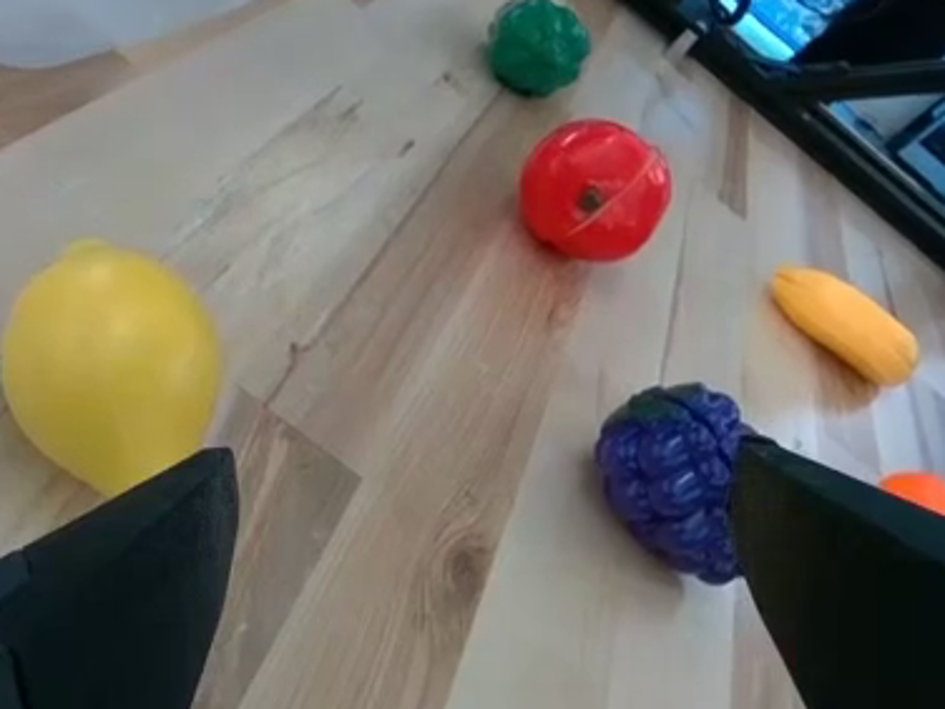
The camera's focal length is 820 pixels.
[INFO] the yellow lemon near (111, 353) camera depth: 6in.
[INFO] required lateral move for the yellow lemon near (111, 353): Left.
